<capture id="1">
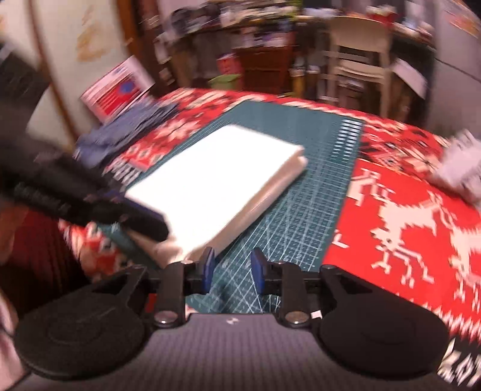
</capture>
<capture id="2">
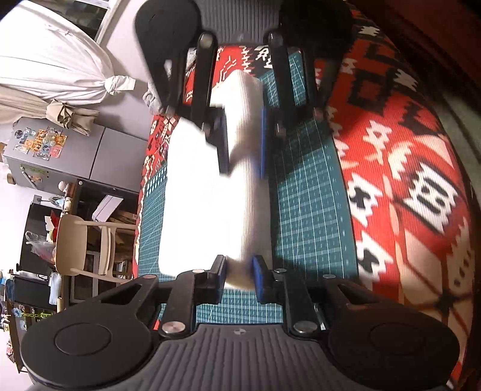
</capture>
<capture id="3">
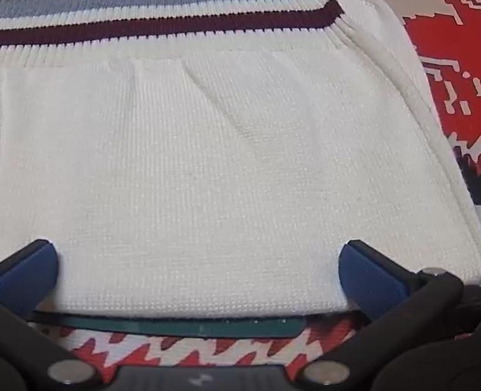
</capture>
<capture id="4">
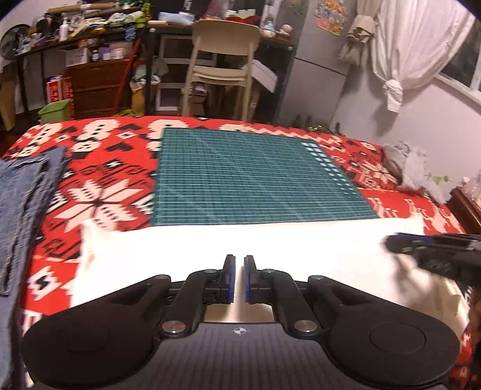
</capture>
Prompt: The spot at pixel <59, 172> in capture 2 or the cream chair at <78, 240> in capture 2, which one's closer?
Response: The nearer one is the cream chair at <78, 240> in capture 2.

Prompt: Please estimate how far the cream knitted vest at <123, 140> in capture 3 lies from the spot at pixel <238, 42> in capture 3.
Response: Roughly 78 mm in a straight line.

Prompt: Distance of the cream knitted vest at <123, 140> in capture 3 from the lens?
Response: Estimated at 174 mm.

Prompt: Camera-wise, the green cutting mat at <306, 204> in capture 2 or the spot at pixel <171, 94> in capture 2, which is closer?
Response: The spot at pixel <171, 94> in capture 2, by the look of it.

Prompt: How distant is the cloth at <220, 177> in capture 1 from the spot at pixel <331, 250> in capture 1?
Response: Around 139 mm, point to point.

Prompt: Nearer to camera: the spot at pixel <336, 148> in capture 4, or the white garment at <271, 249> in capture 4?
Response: Looks like the white garment at <271, 249> in capture 4.

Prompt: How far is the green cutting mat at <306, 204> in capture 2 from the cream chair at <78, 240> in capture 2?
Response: My estimate is 1281 mm.

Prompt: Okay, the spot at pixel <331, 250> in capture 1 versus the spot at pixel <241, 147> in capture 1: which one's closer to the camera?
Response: The spot at pixel <331, 250> in capture 1 is closer to the camera.

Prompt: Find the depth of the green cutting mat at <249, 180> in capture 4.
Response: About 284 mm.

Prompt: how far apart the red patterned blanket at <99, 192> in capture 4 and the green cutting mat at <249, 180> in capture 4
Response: The distance is about 185 mm.

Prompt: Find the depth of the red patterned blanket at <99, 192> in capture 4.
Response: Around 217 mm.

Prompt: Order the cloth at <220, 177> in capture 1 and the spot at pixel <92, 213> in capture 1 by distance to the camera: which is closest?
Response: That would be the spot at pixel <92, 213> in capture 1.

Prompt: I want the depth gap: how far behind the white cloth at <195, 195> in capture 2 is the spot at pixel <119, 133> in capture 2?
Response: Close to 1405 mm.

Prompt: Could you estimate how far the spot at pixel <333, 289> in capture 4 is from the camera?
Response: 83 mm or so.

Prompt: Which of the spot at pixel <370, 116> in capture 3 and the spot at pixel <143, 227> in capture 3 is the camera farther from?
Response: The spot at pixel <370, 116> in capture 3 lies farther out.

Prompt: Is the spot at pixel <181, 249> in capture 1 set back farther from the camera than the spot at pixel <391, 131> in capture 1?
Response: No.

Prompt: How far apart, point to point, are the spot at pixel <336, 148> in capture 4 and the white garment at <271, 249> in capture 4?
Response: approx 356 mm

